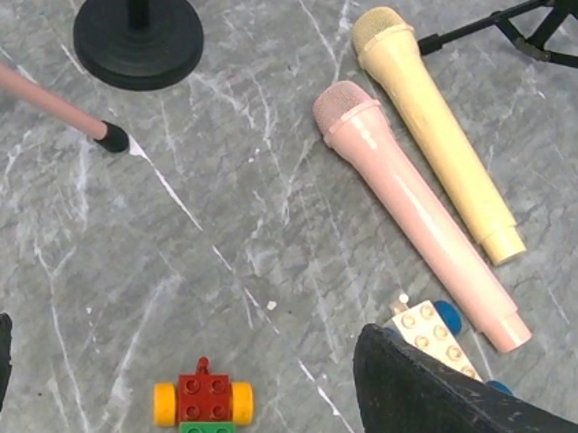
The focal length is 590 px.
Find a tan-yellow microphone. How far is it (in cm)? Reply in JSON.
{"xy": [389, 60], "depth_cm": 47.9}
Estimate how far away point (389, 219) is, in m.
0.461
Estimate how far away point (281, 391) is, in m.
0.400
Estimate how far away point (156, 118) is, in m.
0.478
